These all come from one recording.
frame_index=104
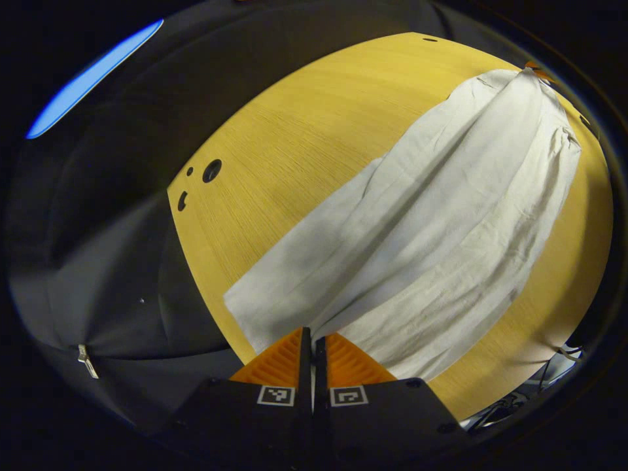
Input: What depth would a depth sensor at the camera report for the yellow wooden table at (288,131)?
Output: The yellow wooden table at (288,131) has a depth from the camera of 29.0 centimetres.
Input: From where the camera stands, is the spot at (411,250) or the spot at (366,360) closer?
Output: Of the spot at (411,250) and the spot at (366,360), the shallower in depth is the spot at (366,360).
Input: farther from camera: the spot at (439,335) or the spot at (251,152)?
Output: Out of the spot at (439,335) and the spot at (251,152), the one further from the camera is the spot at (251,152).
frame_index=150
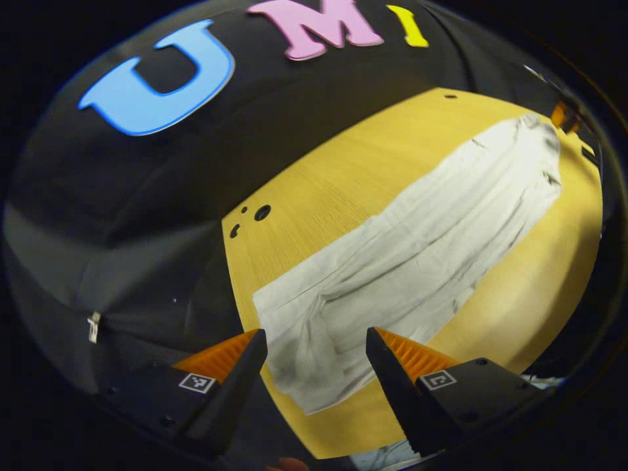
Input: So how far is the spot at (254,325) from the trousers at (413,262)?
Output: The estimated distance from the trousers at (413,262) to the spot at (254,325) is 27.3 centimetres.
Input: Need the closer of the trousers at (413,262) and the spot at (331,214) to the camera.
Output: Of the two, the trousers at (413,262) and the spot at (331,214), the one nearest the camera is the trousers at (413,262).
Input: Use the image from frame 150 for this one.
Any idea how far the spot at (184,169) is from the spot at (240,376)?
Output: A string stretched from the spot at (184,169) to the spot at (240,376) would measure 50.8 centimetres.
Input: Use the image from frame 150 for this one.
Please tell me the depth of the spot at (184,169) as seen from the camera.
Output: The spot at (184,169) appears at a camera distance of 41.3 centimetres.
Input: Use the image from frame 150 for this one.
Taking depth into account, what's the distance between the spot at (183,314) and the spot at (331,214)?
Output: In the real scene, the spot at (183,314) and the spot at (331,214) are separated by 51.8 centimetres, point to point.
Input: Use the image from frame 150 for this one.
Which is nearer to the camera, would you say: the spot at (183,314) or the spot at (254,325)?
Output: Between the spot at (183,314) and the spot at (254,325), the one that comes first in depth is the spot at (254,325).
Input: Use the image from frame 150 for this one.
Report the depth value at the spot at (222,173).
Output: Seen from the camera, the spot at (222,173) lies at a depth of 48.7 centimetres.
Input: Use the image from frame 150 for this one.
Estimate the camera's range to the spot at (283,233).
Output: The estimated depth of the spot at (283,233) from the camera is 42.9 centimetres.
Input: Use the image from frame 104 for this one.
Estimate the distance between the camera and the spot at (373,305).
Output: The distance from the camera to the spot at (373,305) is 16.0 centimetres.
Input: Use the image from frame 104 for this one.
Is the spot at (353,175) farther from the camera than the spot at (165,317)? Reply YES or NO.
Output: NO
